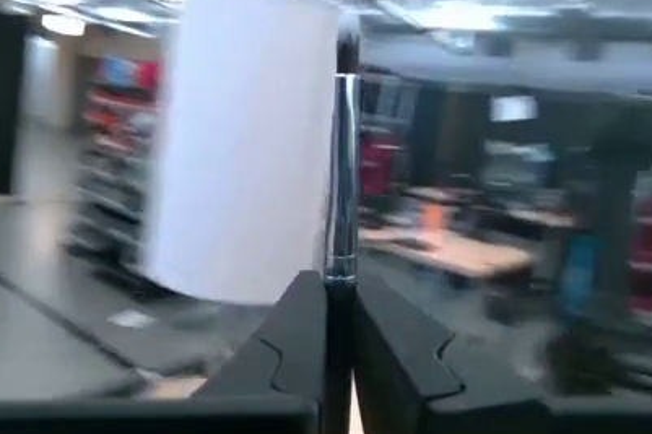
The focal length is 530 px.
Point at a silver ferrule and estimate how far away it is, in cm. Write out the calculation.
Position in the image: (342, 210)
Opposite edges: (339, 280), (347, 76)
Span in pixels = sqrt((347 - 339)^2 + (280 - 76)^2) = 204 px
Real span ≈ 4.0 cm
Depth = focal length * real span / span in pixels = 530 * 4.0 / 204 = 10.4 cm
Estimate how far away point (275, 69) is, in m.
0.402
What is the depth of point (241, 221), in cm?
41.7
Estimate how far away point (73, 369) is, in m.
2.292
